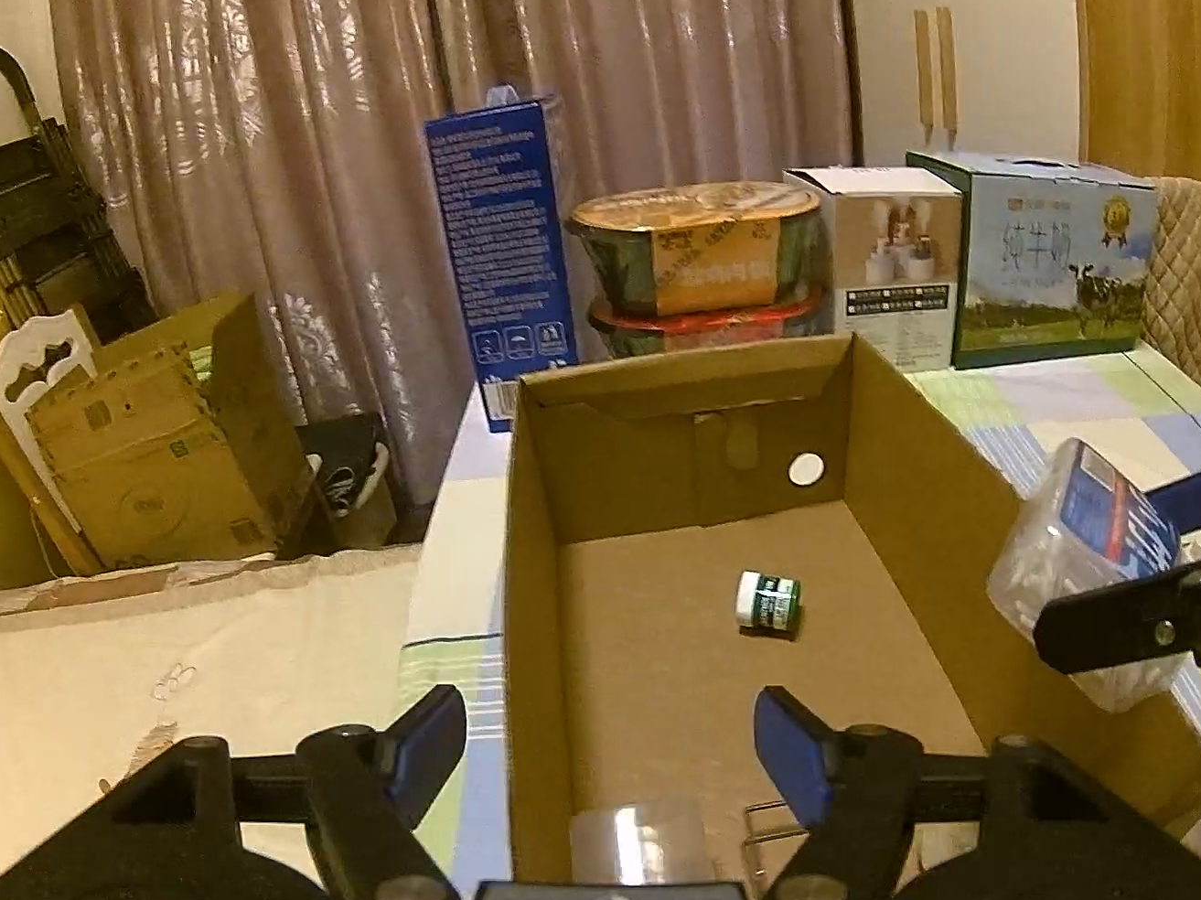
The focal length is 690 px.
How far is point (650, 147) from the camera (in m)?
1.321
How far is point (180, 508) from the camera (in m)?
0.976
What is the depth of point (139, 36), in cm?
100.5
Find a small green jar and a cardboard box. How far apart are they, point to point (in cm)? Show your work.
Small green jar: at (768, 600), depth ~ 36.5 cm
Cardboard box: at (904, 466), depth ~ 35.6 cm
Offset in the image plane ~ 10.7 cm
Depth offset = 36.5 - 35.6 = 0.9 cm
Total distance = sqrt(offset in the image plane**2 + depth offset**2) = sqrt(10.7**2 + 0.9**2) = 10.7 cm
